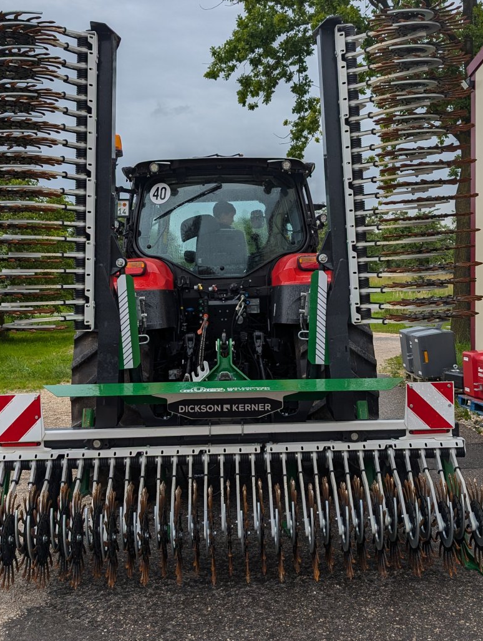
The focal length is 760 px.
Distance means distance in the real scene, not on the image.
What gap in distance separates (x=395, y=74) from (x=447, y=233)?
32.9 inches

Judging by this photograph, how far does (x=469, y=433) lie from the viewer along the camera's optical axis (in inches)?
300

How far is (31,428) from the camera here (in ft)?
12.1

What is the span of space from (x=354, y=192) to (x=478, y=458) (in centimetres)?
348

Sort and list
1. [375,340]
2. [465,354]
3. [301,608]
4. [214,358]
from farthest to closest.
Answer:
[375,340], [465,354], [214,358], [301,608]

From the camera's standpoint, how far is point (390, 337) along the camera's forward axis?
22645 mm

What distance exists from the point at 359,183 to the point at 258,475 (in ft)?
5.10

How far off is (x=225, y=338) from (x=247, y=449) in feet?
3.82

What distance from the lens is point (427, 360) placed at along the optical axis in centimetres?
981

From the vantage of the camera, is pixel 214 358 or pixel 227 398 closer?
pixel 227 398

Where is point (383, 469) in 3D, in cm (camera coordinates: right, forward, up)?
(69, 373, -72)

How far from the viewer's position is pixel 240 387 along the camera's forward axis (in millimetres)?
3571

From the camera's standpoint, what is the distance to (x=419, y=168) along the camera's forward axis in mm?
3787

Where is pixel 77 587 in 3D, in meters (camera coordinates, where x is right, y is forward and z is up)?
(-0.79, 3.75, -1.29)

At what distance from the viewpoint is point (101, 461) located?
363 centimetres

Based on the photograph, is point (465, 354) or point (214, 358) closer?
point (214, 358)

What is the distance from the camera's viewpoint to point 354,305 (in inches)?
154

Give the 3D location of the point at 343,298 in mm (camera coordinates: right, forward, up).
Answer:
(518, 3876, 111)

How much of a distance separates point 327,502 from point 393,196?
5.07 feet

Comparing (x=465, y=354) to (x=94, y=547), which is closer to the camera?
(x=94, y=547)

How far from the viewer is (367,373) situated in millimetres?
4385

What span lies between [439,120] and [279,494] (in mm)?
2022

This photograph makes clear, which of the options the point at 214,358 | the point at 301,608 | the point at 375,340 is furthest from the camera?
the point at 375,340
